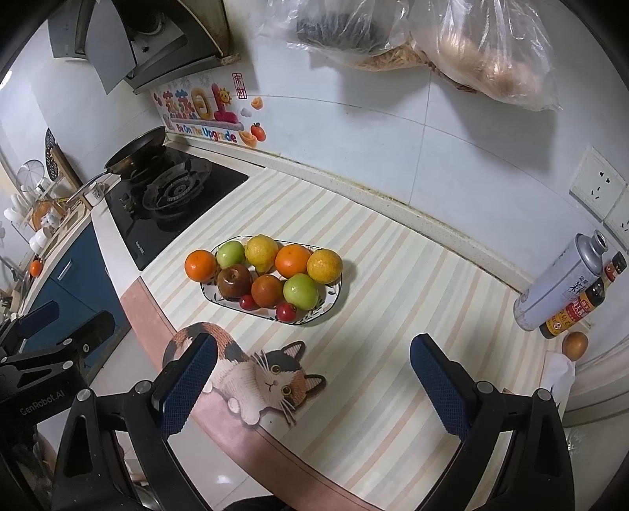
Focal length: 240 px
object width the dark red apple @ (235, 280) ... 6 cm
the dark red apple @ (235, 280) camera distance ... 39 cm
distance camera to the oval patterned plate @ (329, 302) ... 40 cm
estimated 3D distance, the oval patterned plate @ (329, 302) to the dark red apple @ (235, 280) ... 16 cm
